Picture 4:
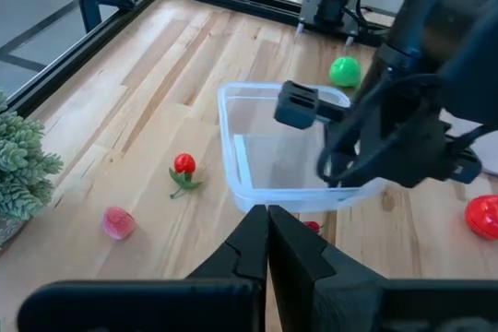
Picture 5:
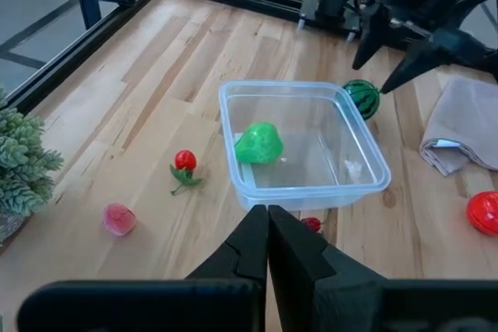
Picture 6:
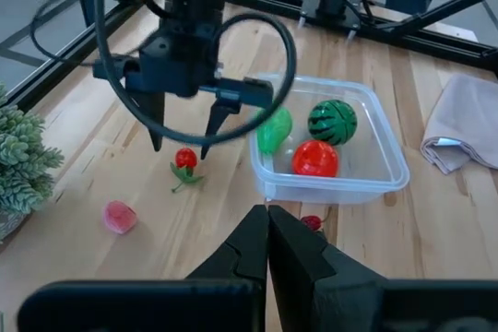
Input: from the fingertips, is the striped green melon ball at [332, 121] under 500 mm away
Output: yes
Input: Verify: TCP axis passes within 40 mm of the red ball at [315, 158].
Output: no
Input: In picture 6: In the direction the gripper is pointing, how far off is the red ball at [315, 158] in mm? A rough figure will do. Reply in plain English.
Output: Roughly 227 mm.
